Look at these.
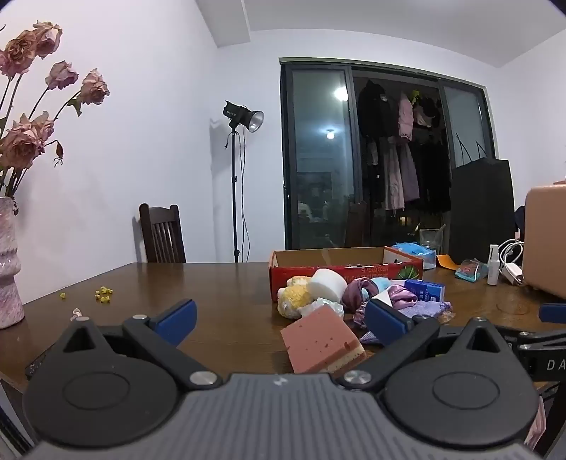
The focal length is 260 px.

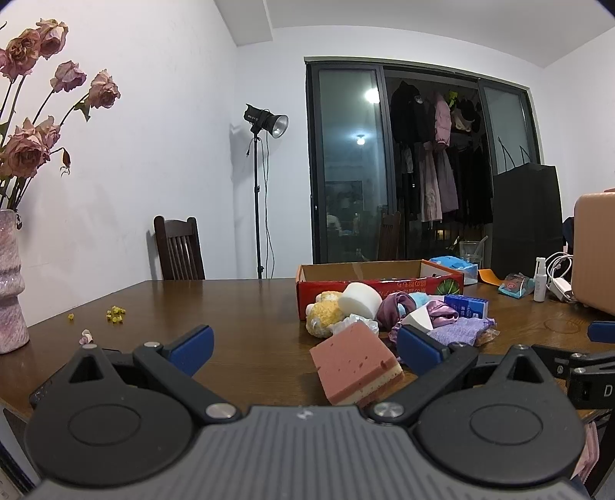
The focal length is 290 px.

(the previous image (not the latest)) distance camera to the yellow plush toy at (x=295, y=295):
41.6 cm.
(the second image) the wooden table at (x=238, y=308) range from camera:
59.7 cm.
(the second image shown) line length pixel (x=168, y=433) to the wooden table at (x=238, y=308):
56.7 cm.
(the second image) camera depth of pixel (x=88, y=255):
63.8 cm.
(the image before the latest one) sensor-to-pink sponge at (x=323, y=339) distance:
25.9 cm.
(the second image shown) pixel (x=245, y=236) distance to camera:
217.2 cm.
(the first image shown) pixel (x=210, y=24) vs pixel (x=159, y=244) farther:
Pixel (x=210, y=24).
